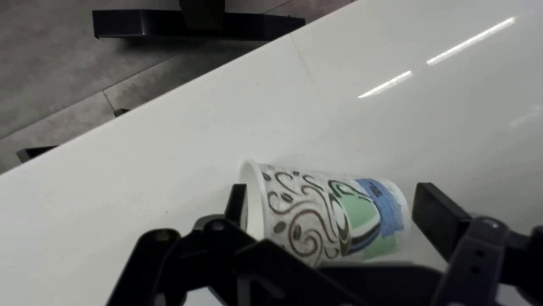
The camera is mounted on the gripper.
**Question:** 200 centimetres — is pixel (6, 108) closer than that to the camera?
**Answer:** Yes.

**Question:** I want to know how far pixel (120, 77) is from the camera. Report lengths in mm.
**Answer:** Roughly 1098 millimetres.

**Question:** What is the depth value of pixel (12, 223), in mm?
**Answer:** Roughly 238 millimetres.

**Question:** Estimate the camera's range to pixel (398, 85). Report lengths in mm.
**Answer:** Roughly 280 millimetres.

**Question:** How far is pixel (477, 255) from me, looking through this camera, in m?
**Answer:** Roughly 0.091 metres.

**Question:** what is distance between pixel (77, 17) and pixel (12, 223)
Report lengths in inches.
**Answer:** Roughly 42.9 inches.

